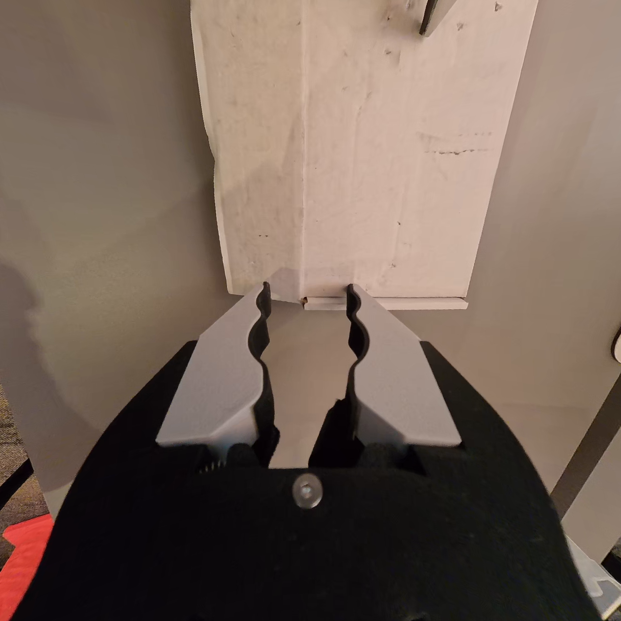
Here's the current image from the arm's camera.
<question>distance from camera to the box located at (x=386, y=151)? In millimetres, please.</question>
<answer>129 mm.</answer>
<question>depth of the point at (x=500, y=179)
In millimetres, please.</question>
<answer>192 mm.</answer>
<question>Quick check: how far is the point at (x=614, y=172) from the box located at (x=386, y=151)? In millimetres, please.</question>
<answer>213 mm.</answer>
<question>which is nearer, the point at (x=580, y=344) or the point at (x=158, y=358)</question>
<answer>The point at (x=158, y=358).</answer>
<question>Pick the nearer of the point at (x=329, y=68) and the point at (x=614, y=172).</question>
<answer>The point at (x=329, y=68).</answer>
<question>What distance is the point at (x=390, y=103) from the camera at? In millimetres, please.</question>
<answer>122 mm.</answer>
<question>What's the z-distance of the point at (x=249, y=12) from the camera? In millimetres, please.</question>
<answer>108 mm.</answer>
